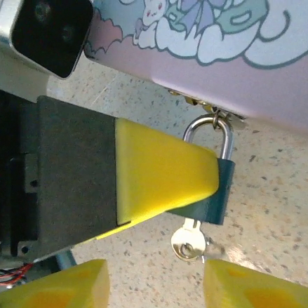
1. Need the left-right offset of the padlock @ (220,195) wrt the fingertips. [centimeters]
It comes to 2 centimeters right.
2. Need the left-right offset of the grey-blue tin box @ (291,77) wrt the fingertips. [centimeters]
It comes to 3 centimeters right.
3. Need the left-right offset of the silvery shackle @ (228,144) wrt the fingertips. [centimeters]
It comes to 3 centimeters right.
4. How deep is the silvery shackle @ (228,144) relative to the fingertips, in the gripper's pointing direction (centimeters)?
I'd say 3 centimeters.
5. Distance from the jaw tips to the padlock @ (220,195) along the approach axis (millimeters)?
Close to 17 millimeters.
